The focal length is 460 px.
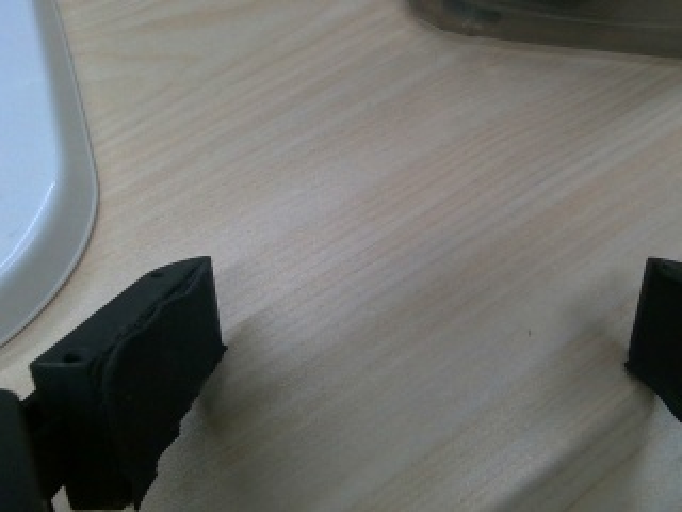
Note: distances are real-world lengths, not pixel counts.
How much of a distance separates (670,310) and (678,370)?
0.033ft

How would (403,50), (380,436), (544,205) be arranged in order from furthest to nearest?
(403,50) → (544,205) → (380,436)

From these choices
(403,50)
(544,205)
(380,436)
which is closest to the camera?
(380,436)

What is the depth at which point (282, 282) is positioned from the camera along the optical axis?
11.1 cm

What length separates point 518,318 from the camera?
0.336 ft

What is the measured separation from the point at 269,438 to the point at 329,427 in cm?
1.2

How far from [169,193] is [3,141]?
4.1 cm

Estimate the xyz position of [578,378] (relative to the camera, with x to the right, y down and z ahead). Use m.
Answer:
(0.051, 0.027, 0.095)

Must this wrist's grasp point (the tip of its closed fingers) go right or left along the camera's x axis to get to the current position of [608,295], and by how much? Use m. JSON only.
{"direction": "right", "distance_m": 0.042}

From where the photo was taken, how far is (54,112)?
0.126 metres

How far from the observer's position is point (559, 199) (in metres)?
0.115

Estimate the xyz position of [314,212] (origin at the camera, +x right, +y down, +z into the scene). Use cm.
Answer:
(-0.6, -1.1, 11.9)

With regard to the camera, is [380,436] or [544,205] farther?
[544,205]

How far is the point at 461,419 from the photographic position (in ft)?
0.309

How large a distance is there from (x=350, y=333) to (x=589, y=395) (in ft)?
0.174

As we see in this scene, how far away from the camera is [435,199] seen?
11.8 centimetres

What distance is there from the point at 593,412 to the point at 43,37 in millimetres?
176

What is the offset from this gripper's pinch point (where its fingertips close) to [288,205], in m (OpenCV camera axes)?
(-0.033, -0.020, 0.009)

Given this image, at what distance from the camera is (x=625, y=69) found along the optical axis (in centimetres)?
13.3

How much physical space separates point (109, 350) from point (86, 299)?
0.058m

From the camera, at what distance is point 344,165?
125 millimetres

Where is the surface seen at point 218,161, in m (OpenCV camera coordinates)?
(-0.033, -0.026, 0.129)

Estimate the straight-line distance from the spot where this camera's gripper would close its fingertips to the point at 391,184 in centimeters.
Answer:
2.9

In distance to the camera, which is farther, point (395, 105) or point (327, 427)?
point (395, 105)

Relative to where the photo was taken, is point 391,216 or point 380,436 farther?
point 391,216

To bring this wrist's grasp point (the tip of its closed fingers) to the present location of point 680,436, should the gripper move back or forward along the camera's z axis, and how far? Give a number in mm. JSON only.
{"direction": "back", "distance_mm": 23}

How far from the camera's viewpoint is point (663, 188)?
0.114 m
